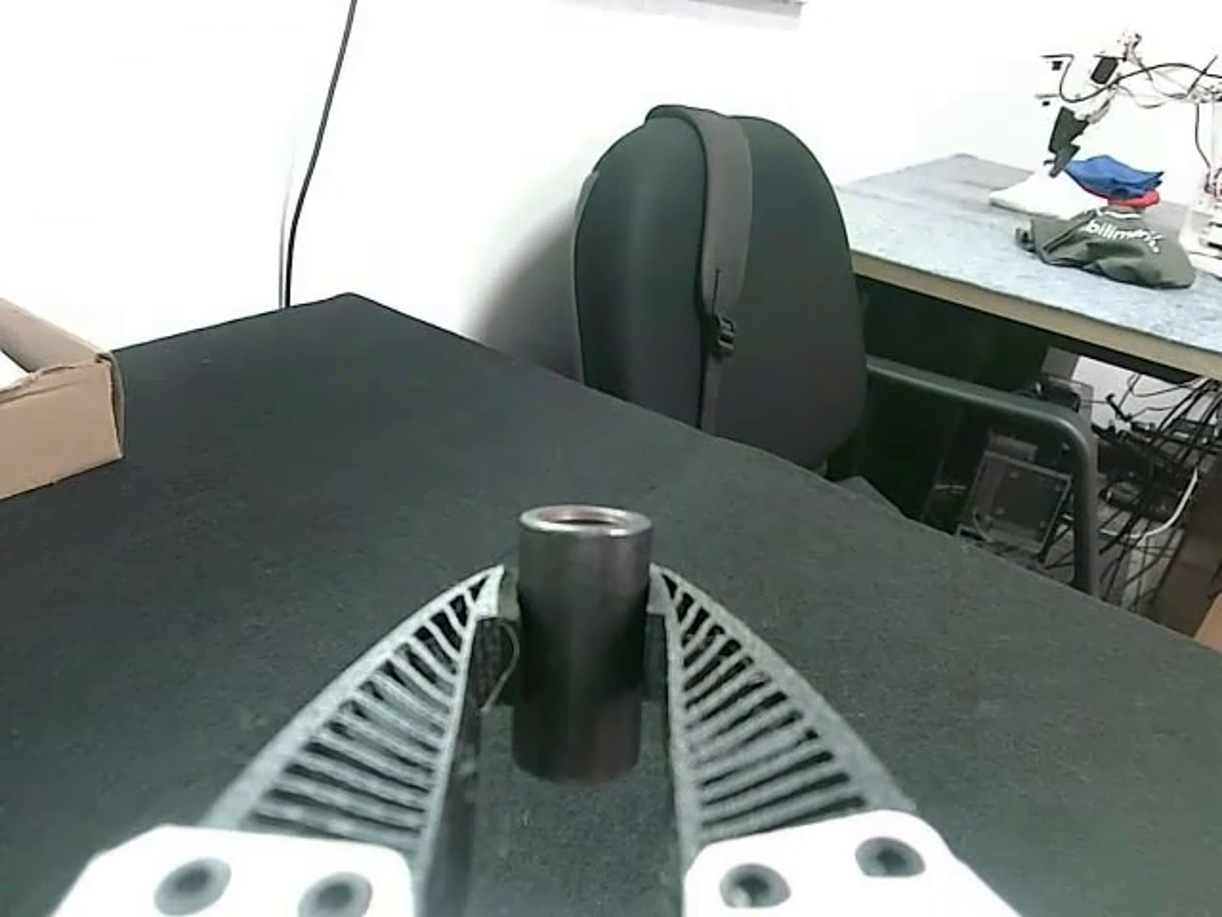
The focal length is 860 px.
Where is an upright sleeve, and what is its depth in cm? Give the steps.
Location: (581, 660)
Opposite edges: (524, 642), (645, 643)
Size in pixels = sqrt((645 - 524)**2 + (643 - 642)**2) = 121 px
Actual size ~ 1.8 cm
Depth = focal length * actual size / size in pixels = 860 * 1.8 / 121 = 12.8 cm
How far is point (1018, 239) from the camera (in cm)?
146.7
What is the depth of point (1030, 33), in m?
2.252
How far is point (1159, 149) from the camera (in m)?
1.974
